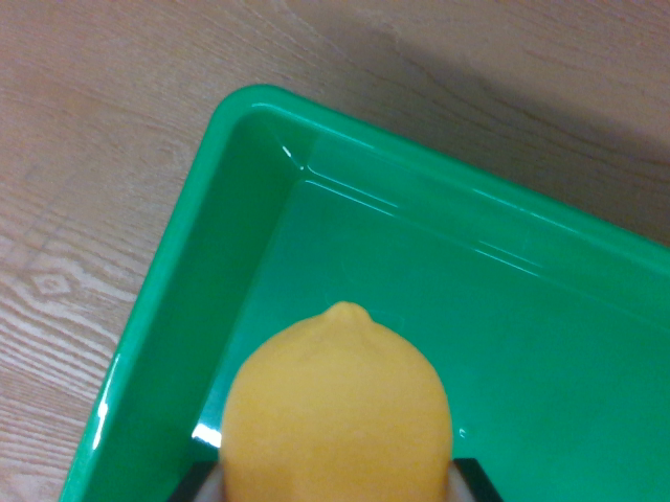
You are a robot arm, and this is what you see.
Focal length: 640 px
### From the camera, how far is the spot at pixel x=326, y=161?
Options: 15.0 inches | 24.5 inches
15.0 inches

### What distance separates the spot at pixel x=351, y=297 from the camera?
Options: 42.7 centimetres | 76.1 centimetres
42.7 centimetres

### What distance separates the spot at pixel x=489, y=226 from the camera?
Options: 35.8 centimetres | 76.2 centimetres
35.8 centimetres

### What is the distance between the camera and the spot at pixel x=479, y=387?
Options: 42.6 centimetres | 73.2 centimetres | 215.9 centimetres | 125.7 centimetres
42.6 centimetres

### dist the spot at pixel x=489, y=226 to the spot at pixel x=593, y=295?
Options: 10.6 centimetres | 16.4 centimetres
10.6 centimetres

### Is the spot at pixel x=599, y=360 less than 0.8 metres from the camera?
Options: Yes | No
Yes

